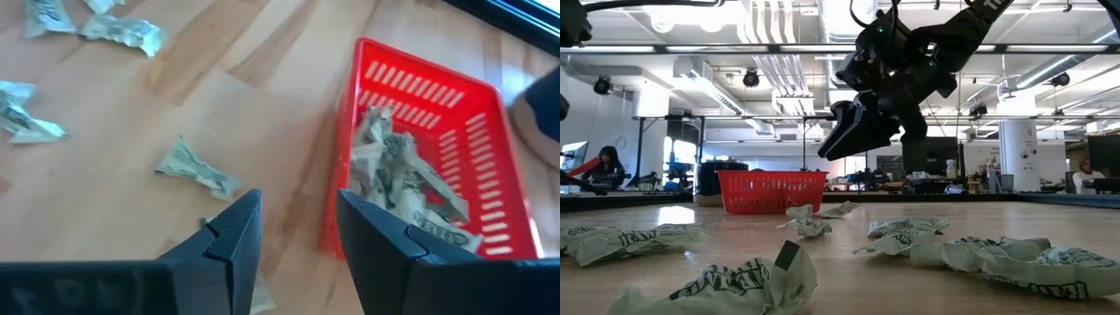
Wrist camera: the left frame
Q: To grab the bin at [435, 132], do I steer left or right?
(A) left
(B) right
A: B
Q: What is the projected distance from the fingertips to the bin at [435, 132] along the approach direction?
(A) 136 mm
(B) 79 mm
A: A
